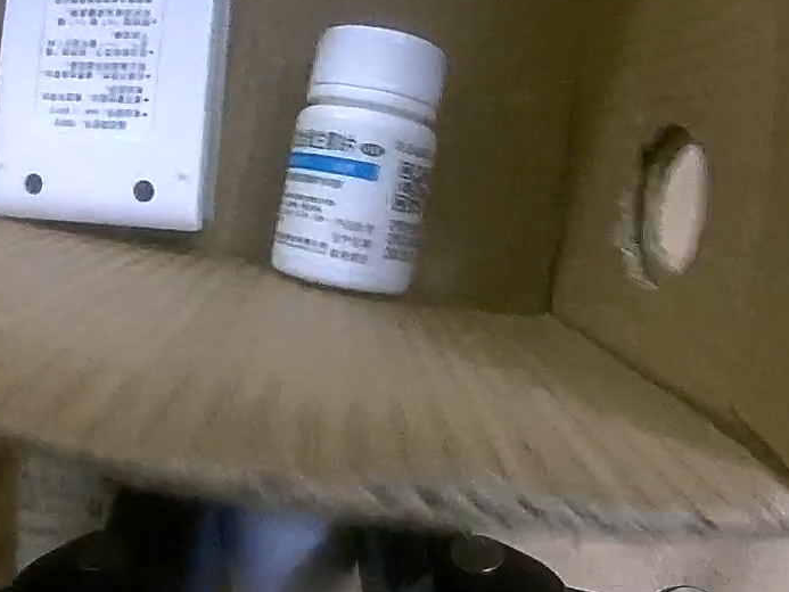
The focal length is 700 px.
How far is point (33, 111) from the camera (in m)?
0.127
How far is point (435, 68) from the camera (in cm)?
12.4
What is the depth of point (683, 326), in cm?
8.5
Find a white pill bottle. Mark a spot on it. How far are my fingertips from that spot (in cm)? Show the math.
Where the fingertips would meet: at (296, 438), depth ≈ 12.9 cm
White pill bottle: at (361, 162), depth ≈ 12.0 cm
Ahead = object depth - fingertip depth = 12.0 - 12.9 = -0.9 cm
Right of the fingertips ≈ 1.1 cm
Down from the fingertips ≈ -5.1 cm
Total distance = √(ahead² + right² + down²) = √((-0.9)² + 1.1² + (-5.1)²) = 5.3 cm
